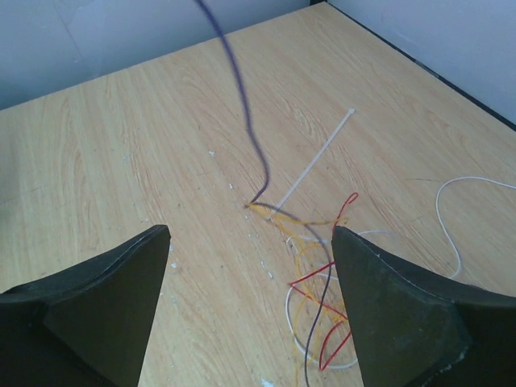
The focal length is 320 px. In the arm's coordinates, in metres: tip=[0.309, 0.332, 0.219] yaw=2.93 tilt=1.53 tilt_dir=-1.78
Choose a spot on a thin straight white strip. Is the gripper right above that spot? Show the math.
Thin straight white strip: pixel (351, 110)
Spot straight below the gripper: (273, 339)
Gap right in the image ~ 0.130 m
Gap up in the image ~ 0.323 m
Image right, in the arm's axes = (cos(yaw), sin(yaw)) = (cos(2.93), sin(2.93)) = (-0.978, 0.210)
Image up, in the arm's axes = (-sin(yaw), cos(yaw)) = (-0.210, -0.978)
Move = gap right * image right + gap up * image up = 0.130 * (-0.978, 0.210) + 0.323 * (-0.210, -0.978) = (-0.195, -0.289) m
Target = tip + move = (0.309, 0.332) + (-0.195, -0.289) = (0.114, 0.043) m
Length of the move = sqrt((-0.195)**2 + (-0.289)**2) = 0.349 m
Lined up (within 0.02 m)? 0.349 >= 0.02, so no
